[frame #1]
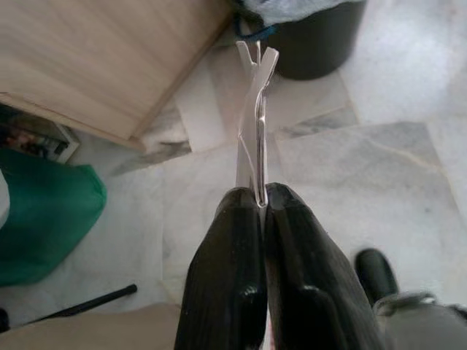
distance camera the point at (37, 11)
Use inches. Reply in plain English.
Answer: The camera sees the point at (37, 11) at a depth of 18.4 in.
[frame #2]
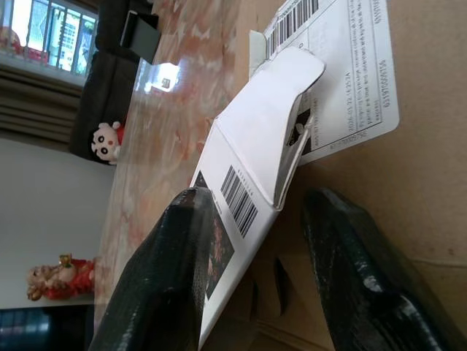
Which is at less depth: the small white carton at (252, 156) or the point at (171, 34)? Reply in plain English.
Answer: Measured from the camera, the closer of the small white carton at (252, 156) and the point at (171, 34) is the small white carton at (252, 156).
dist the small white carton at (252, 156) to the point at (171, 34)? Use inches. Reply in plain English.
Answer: The straight-line distance between the small white carton at (252, 156) and the point at (171, 34) is 17.5 in.
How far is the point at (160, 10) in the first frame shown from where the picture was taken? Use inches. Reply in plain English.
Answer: The estimated depth of the point at (160, 10) in the first frame shown from the camera is 24.1 in.
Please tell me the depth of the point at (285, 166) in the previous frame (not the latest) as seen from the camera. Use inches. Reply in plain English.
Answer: The camera sees the point at (285, 166) in the previous frame (not the latest) at a depth of 28.8 in.
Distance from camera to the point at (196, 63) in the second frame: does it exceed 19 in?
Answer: No.
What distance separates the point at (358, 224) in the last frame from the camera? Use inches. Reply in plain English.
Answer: In camera coordinates, the point at (358, 224) in the last frame has a depth of 2.9 in.
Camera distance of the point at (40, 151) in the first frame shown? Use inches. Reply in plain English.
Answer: Seen from the camera, the point at (40, 151) in the first frame shown lies at a depth of 36.2 in.
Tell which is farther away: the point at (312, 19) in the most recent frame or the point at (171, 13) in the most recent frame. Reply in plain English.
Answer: Of the point at (312, 19) in the most recent frame and the point at (171, 13) in the most recent frame, the camera is farther from the point at (171, 13) in the most recent frame.
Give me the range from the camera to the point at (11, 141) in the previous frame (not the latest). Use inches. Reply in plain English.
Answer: Relative to the camera, the point at (11, 141) in the previous frame (not the latest) sits at a depth of 34.0 in.
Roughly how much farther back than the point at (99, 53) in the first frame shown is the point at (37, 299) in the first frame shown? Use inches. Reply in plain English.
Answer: With the point at (99, 53) in the first frame shown set to zero depth, the point at (37, 299) in the first frame shown sits at 14.1 in.
